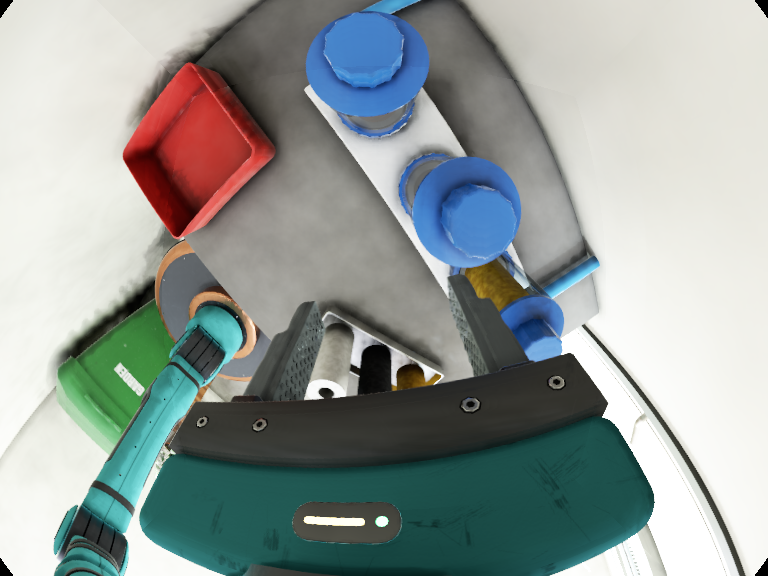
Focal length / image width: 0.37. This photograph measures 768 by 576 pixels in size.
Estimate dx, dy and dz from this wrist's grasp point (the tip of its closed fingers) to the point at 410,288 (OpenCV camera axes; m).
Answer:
(0.039, -0.008, 0.257)

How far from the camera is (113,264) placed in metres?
0.606

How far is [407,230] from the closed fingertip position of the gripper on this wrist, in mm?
196

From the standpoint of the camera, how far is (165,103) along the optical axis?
236 mm

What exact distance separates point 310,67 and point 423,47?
0.070m

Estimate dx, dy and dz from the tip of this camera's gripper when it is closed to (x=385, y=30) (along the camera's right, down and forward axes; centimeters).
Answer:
(0.1, -14.0, -5.0)

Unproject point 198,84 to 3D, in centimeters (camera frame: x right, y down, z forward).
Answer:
(-25.4, -27.9, 25.7)

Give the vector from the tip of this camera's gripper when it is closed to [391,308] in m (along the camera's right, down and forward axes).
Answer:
(0.012, 0.022, 0.272)

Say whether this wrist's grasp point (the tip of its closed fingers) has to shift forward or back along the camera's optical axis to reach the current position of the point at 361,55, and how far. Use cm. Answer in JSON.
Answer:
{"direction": "back", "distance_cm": 4.4}

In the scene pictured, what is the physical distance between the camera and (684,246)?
15.4 centimetres

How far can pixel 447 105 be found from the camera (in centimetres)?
29.6

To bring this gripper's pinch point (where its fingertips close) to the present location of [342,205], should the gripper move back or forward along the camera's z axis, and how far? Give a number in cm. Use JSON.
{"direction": "forward", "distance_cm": 20.4}

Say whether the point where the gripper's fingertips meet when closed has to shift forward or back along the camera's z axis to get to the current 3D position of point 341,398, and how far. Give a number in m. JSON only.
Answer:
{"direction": "back", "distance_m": 0.087}

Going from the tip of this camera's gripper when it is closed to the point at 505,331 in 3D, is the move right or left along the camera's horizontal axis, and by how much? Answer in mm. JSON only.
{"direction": "right", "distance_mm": 43}

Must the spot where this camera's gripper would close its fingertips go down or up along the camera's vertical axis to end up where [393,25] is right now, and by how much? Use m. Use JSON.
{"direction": "up", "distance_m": 0.143}

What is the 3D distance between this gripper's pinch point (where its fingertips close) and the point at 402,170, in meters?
0.205

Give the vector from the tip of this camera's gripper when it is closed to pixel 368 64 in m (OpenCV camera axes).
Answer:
(-0.007, -0.122, -0.041)

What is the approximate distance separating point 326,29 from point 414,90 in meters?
0.071

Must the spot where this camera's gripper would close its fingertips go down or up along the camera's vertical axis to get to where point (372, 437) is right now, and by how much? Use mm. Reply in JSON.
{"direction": "down", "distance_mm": 22}

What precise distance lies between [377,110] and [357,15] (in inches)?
2.40
